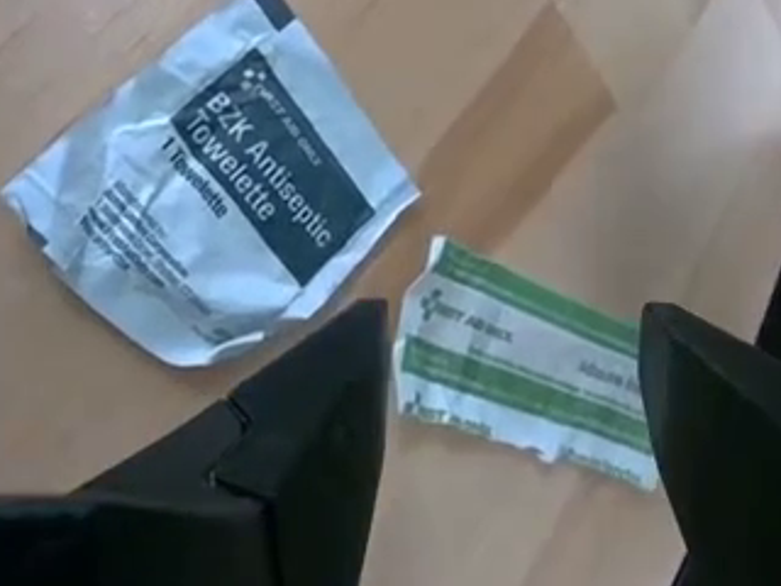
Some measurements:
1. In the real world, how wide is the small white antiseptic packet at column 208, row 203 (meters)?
About 0.055 m.
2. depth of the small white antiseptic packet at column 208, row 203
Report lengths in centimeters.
About 12.5 cm.
